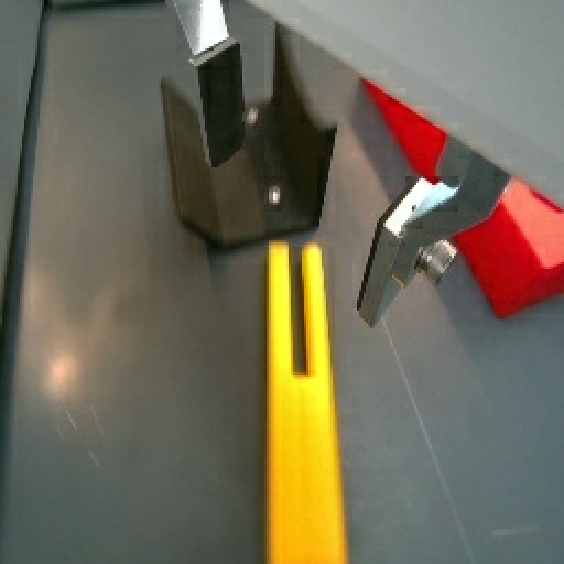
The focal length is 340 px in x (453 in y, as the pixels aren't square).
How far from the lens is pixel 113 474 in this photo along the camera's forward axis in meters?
0.195

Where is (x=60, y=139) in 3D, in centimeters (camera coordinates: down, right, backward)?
(-9.5, -19.1, -30.2)

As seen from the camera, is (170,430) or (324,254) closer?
(170,430)

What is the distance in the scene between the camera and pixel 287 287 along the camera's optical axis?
0.773 feet

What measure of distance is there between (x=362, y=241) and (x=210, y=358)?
0.447 ft

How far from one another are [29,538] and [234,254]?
174 millimetres

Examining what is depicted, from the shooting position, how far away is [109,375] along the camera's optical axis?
0.218m

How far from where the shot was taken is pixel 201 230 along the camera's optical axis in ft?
0.787

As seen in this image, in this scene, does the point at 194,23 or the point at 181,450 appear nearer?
the point at 194,23

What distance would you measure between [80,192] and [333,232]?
0.682 feet

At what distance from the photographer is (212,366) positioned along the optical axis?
0.225 m

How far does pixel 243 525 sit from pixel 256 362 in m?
0.073

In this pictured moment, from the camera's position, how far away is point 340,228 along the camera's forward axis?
0.278 metres

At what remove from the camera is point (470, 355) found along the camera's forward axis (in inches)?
9.34

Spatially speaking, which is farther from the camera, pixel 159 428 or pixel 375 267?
pixel 159 428

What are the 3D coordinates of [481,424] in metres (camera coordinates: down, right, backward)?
(0.068, 0.132, -0.218)

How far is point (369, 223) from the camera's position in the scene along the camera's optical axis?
28.2cm

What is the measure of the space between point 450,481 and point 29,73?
0.434 meters

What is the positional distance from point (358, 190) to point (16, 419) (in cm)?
27.3

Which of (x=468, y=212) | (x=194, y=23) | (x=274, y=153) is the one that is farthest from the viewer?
(x=274, y=153)

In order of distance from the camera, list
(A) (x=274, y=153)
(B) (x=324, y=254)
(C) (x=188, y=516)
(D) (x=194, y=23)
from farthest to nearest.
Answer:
1. (A) (x=274, y=153)
2. (B) (x=324, y=254)
3. (C) (x=188, y=516)
4. (D) (x=194, y=23)

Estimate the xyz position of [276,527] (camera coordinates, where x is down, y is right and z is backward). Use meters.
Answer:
(0.094, 0.001, -0.175)

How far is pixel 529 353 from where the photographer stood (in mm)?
241
